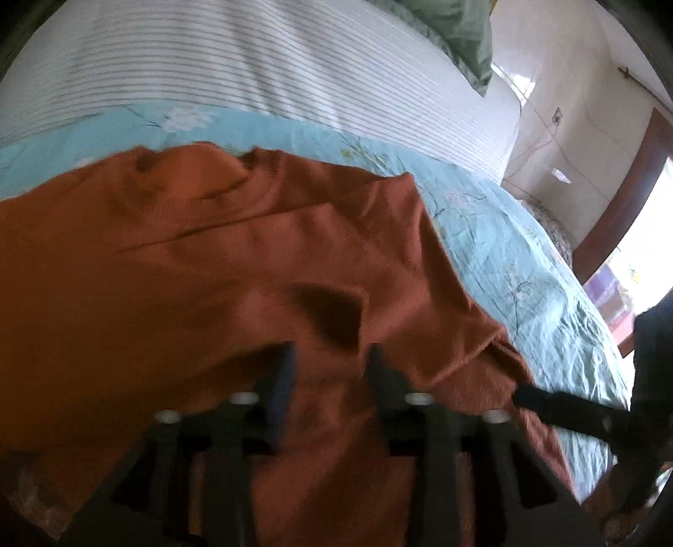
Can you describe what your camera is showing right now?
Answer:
A rust-orange long-sleeved top is laid out on a light blue floral bedspread, with a striped white fabric surface and a green cushion or pillow behind it. Black gripper fingers reach in from the bottom of the view, and a bright opening with a brown frame is on the right.
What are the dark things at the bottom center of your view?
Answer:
Black gripper fingers
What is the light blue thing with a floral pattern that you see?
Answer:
A bedspread
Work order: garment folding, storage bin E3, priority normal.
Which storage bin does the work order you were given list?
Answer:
Bin E3
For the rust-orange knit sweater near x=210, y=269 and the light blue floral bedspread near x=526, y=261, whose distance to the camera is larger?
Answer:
the light blue floral bedspread
